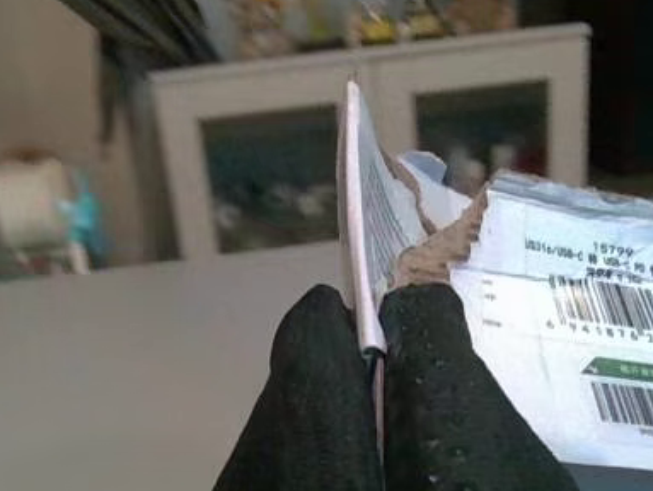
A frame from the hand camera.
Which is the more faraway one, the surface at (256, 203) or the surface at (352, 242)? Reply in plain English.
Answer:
I'd go with the surface at (256, 203).
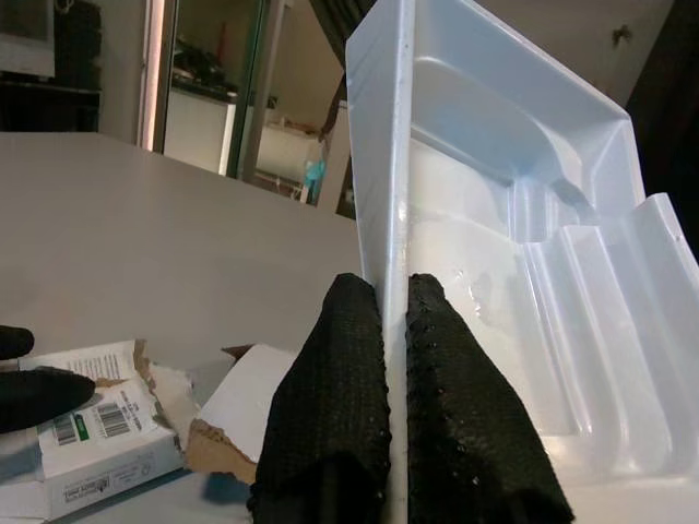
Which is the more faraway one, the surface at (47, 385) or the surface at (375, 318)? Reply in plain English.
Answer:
I'd go with the surface at (47, 385).
